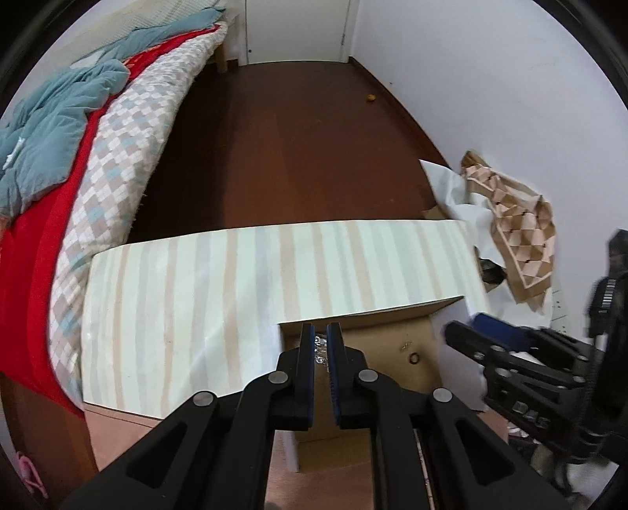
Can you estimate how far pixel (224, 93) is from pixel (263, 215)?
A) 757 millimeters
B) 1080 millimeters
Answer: B
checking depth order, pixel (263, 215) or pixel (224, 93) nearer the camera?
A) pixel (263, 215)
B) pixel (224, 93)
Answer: A
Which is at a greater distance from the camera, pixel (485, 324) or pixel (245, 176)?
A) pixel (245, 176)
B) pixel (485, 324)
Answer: A
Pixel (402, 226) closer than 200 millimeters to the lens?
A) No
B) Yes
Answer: A
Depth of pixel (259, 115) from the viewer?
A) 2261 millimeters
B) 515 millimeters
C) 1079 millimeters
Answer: C
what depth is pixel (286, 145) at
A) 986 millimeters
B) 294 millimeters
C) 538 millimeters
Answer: A
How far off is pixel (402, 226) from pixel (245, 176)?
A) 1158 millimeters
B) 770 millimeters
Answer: B
